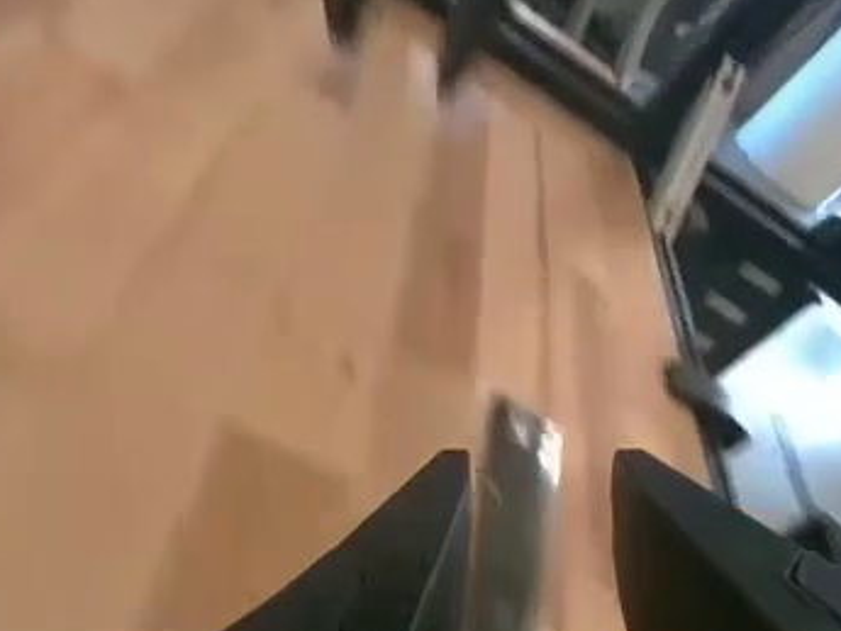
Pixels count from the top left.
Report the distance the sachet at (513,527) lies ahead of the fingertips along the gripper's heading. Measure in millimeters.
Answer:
152 mm.
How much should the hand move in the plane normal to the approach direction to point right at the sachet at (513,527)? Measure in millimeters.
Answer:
Right: 1 mm / down: 111 mm.
